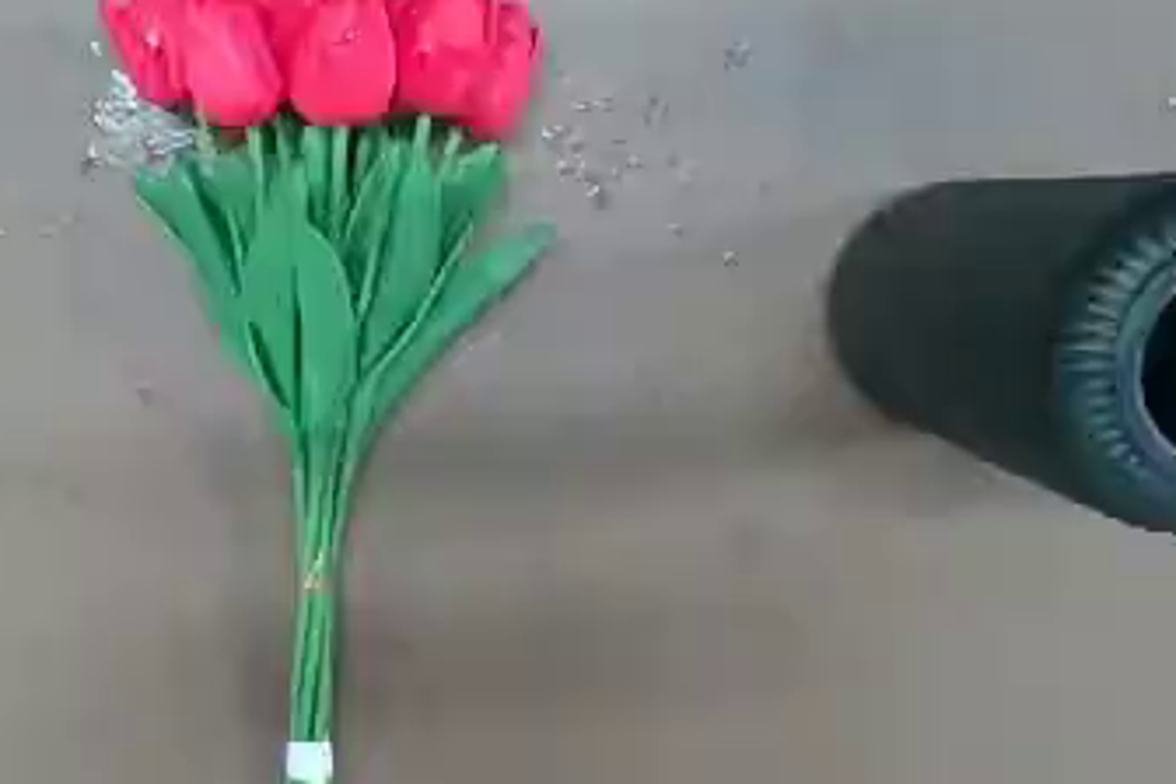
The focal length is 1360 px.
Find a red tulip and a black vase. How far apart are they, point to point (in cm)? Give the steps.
Red tulip: pixel (344, 50), depth: about 46.9 cm
Black vase: pixel (1170, 348), depth: about 35.3 cm
Difference across the image: about 24.9 cm
Depth difference = 46.9 - 35.3 = 11.6 cm
Total distance = sqrt(difference across the image^2 + depth difference^2) = sqrt(24.9^2 + 11.6^2) = 27.5 cm
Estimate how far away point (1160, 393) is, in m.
0.341
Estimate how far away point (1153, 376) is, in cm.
34.2
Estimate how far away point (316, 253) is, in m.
0.492
